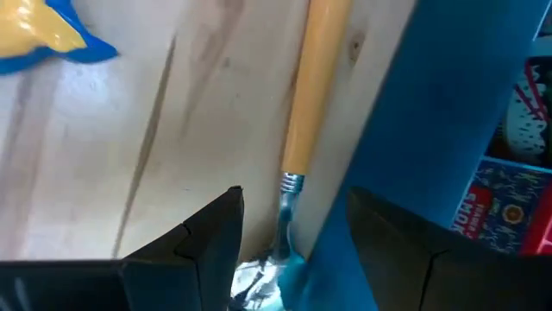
I'd like the distance from the camera to point (133,61). Roughly is fine. Say it as you would aloud.
Eleven centimetres.

Which is nearer in depth, point (377,218) or point (169,194)?
Point (377,218).

From the camera, how far is point (276,173)? Roughly is fine. Say it as you would aloud.
Fifteen centimetres.

how far point (377,218) from point (276,173)
Roughly is fine. Say it as you would aloud.
Seven centimetres.

Between point (206,165) and point (523,162), what's the distance? Roughly is fine. Say it as you would aloud.
Fifteen centimetres.

